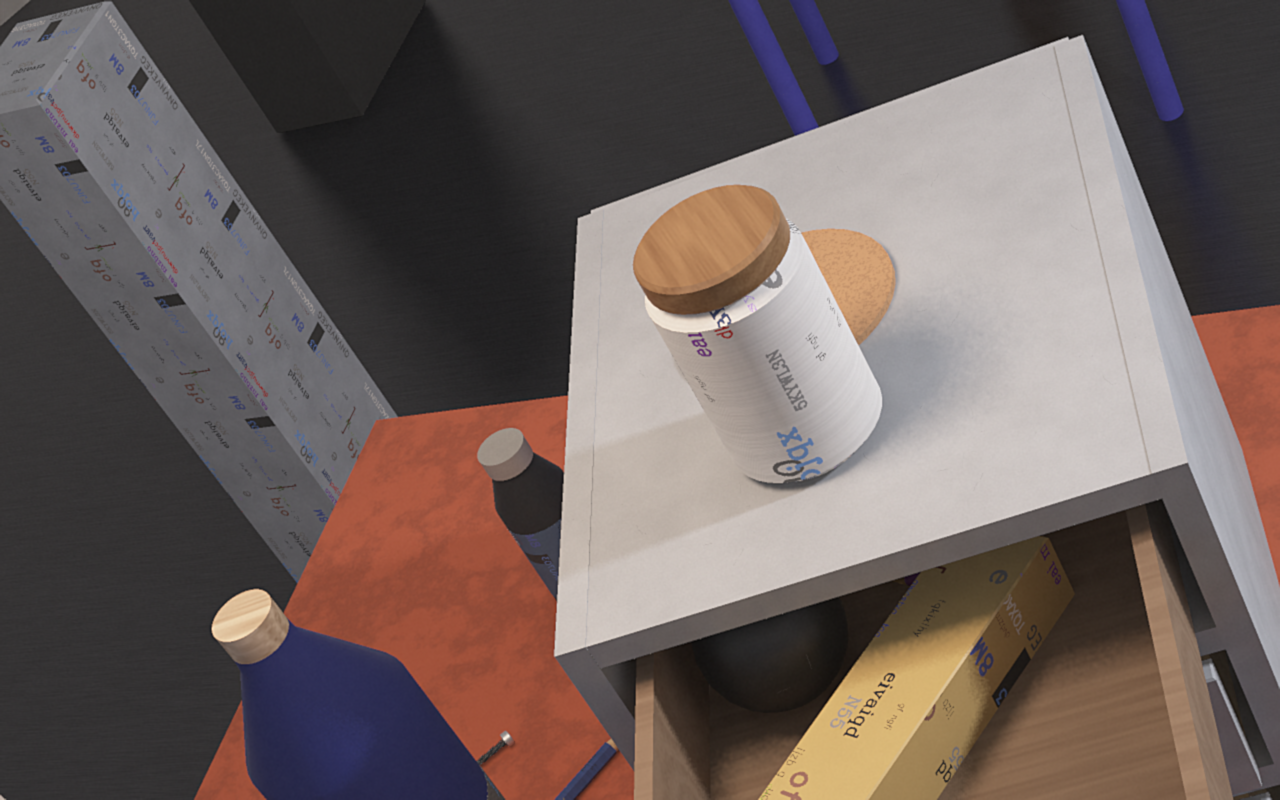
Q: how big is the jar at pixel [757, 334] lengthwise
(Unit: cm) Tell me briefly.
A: Approximately 12.6 cm.
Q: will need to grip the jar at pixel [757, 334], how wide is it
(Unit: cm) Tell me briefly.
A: It measures about 6.8 cm.
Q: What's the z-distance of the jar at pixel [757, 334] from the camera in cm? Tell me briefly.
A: Around 91.8 cm.
